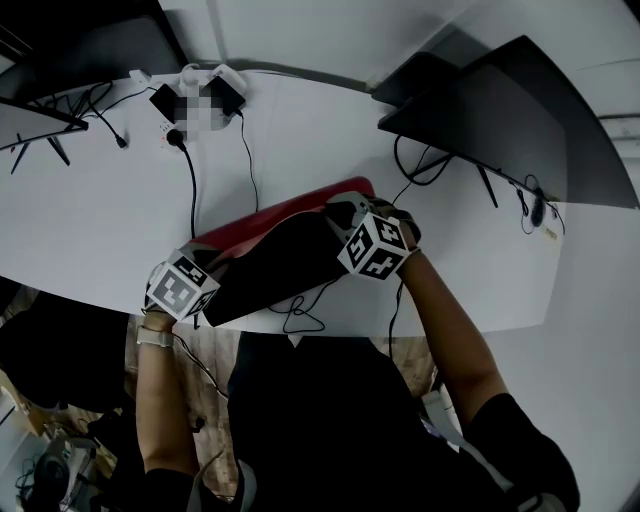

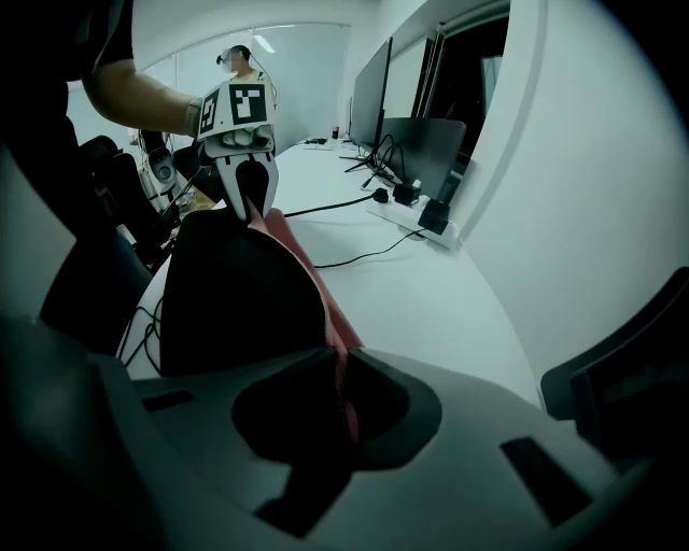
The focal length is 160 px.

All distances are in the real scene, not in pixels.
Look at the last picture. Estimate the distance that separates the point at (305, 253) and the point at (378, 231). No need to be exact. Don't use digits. One hundred fifty-seven millimetres.
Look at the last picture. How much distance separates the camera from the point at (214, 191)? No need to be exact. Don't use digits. Four hundred fifty-five millimetres.
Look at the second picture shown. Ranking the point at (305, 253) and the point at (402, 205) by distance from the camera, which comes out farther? The point at (402, 205).
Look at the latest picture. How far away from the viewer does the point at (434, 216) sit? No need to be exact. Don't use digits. Two hundred sixty millimetres.
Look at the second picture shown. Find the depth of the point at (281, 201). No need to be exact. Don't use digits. Three hundred sixty-seven millimetres.
